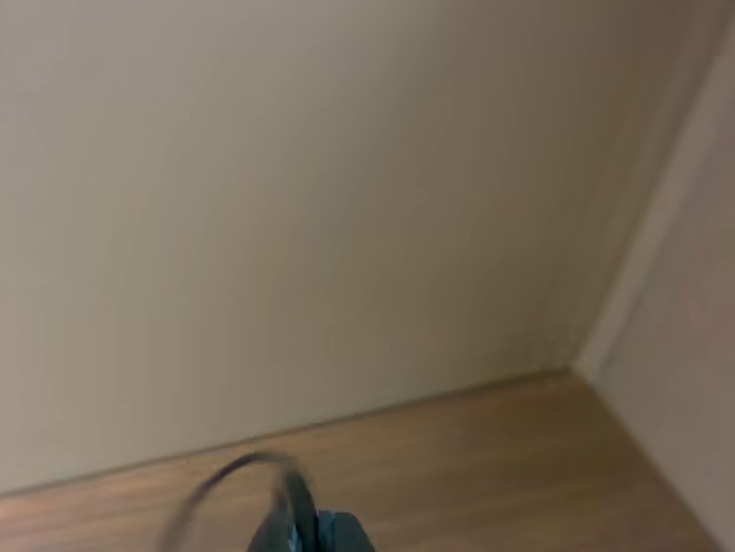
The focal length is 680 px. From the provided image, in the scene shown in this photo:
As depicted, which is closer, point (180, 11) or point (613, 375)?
point (180, 11)

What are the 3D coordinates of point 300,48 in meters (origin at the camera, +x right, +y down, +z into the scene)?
(-0.039, -0.132, 0.395)

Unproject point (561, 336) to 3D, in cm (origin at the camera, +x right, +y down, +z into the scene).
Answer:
(19.2, 6.1, 69.0)

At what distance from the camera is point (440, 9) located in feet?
1.36

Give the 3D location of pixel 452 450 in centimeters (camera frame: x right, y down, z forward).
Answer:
(7.9, 16.4, 63.7)

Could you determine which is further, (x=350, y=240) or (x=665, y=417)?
(x=665, y=417)

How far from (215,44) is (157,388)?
28.5cm

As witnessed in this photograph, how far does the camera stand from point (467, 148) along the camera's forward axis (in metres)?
0.49

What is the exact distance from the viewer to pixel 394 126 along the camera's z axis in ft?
1.49

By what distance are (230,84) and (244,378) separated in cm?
26.3

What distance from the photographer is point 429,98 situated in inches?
17.76

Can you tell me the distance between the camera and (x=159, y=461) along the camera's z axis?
591 mm

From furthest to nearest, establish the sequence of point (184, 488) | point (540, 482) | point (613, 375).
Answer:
1. point (613, 375)
2. point (540, 482)
3. point (184, 488)

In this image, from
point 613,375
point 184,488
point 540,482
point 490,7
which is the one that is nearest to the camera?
point 490,7

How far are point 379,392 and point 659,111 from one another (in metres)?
0.34

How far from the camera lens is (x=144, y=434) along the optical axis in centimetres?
56.4

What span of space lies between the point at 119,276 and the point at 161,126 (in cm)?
11.6

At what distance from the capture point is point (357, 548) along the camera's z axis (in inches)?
3.09

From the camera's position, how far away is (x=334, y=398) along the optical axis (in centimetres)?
62.8

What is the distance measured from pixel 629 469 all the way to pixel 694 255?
209mm

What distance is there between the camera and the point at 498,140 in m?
0.50

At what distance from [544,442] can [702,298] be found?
0.19 metres
